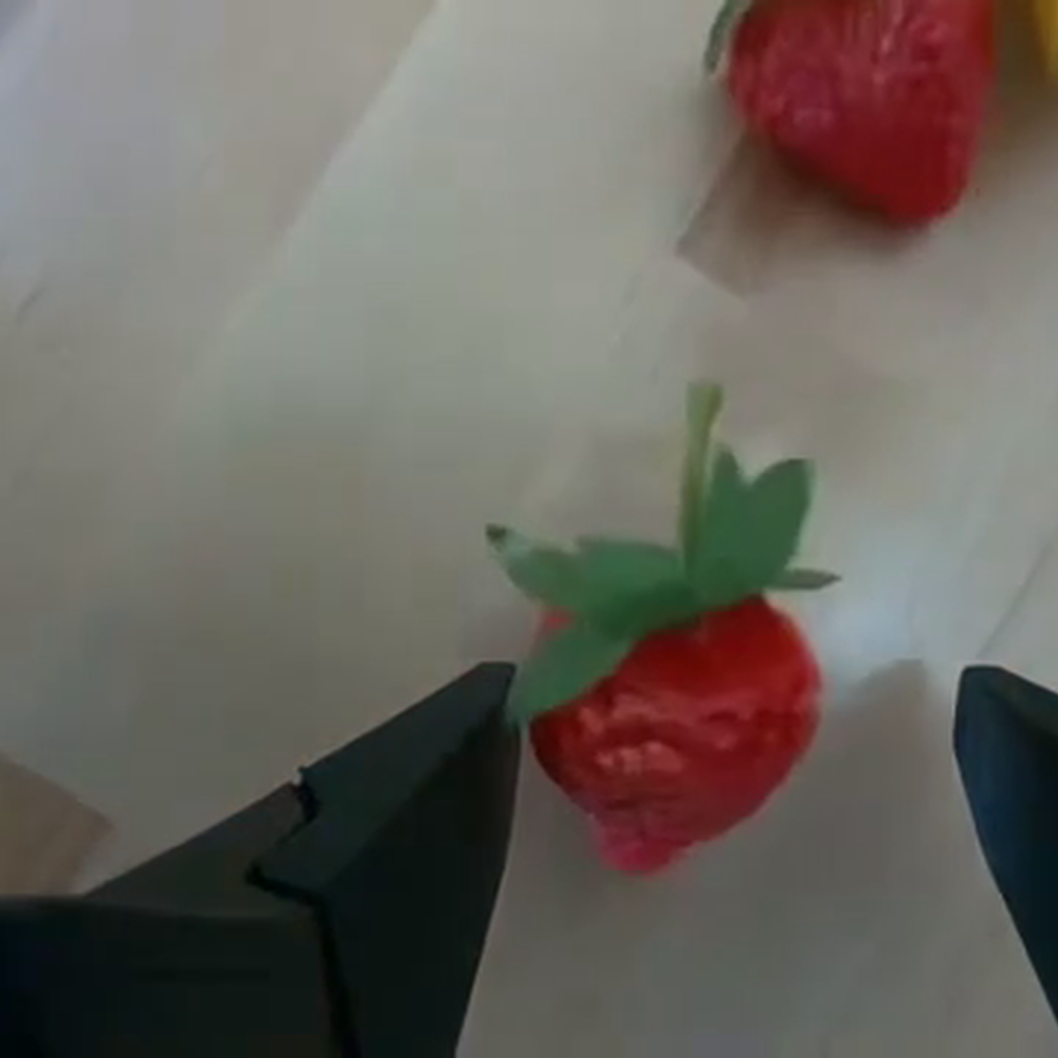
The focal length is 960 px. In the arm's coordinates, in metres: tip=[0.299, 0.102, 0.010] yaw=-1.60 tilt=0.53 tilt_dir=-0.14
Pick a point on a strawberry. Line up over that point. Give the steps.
Strawberry: pixel (668, 680)
Going straight down, the gripper lands at: (742, 704)
Offset right in the picture ≈ -0.010 m
Offset up in the picture ≈ 0.003 m
Picture right, in the arm's axes = (cos(yaw), sin(yaw)) = (cos(-1.60), sin(-1.60)) = (-0.029, -1.000)
Picture up, in the arm's axes = (-sin(yaw), cos(yaw)) = (1.000, -0.029)
Move = offset right × picture right + offset up × picture up = -0.010 × (-0.029, -1.000) + 0.003 × (1.000, -0.029) = (0.003, 0.010) m
Goal = tip + move = (0.299, 0.102) + (0.003, 0.010) = (0.302, 0.112) m
Distance to move = √(0.003² + 0.010²) = 0.010 m
Lined up before the move (within 0.02 m)? 0.010 < 0.02, so yes
